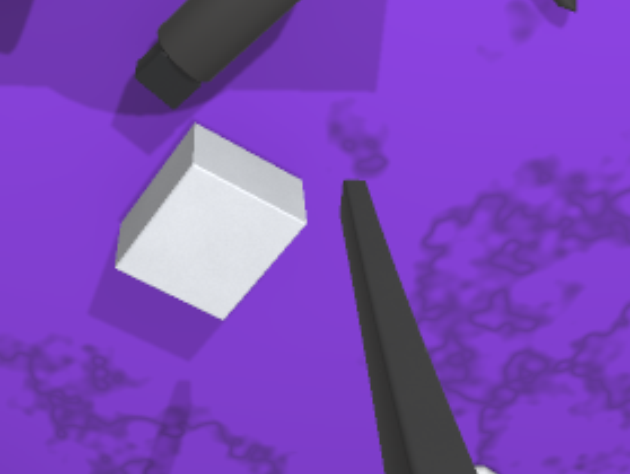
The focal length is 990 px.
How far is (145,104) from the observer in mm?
263

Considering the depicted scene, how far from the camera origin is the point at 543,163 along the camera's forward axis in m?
0.285

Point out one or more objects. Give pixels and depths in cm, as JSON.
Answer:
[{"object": "block", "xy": [211, 222], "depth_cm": 26.3}, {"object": "plug", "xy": [226, 16], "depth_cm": 23.1}]

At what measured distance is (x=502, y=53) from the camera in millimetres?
262

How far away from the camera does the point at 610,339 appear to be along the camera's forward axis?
0.329 meters

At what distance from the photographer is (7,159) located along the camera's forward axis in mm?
270

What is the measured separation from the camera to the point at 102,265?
296 mm
